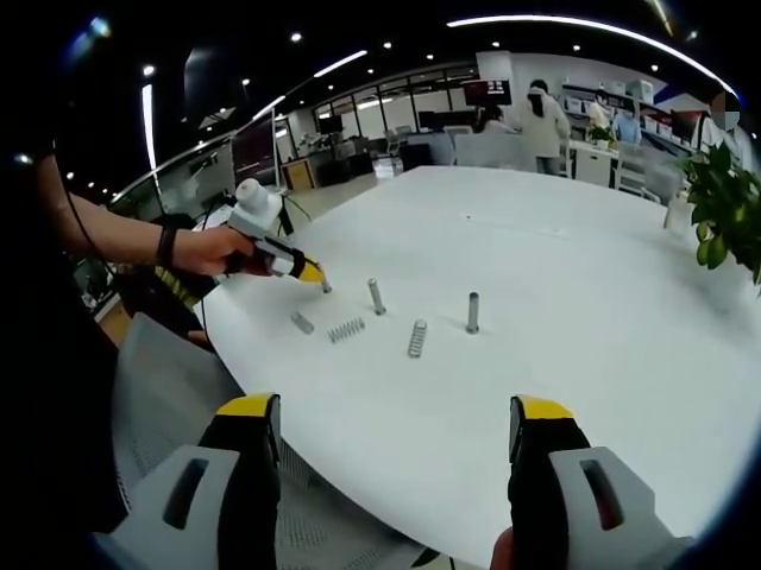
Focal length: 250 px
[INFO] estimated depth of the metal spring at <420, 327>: 33.1 cm
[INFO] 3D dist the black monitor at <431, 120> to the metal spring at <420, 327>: 560.2 cm
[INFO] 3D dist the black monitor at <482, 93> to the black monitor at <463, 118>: 224.2 cm
